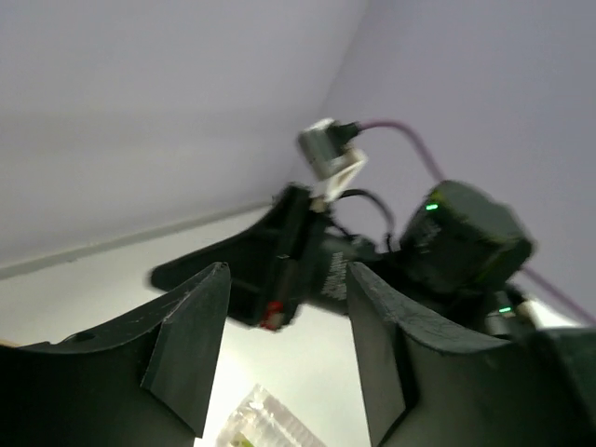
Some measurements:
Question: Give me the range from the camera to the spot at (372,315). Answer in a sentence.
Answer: The spot at (372,315) lies at roughly 0.100 m from the camera.

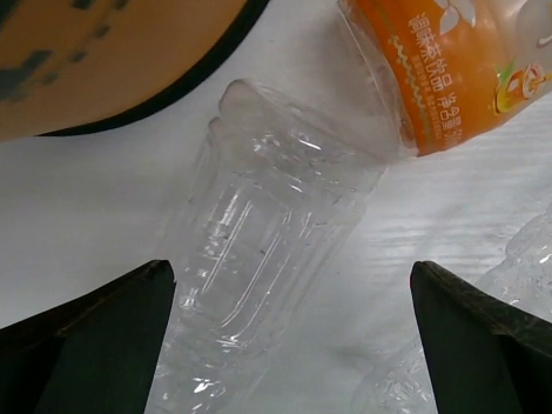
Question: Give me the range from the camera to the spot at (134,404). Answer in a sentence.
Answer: The spot at (134,404) lies at roughly 0.119 m from the camera.

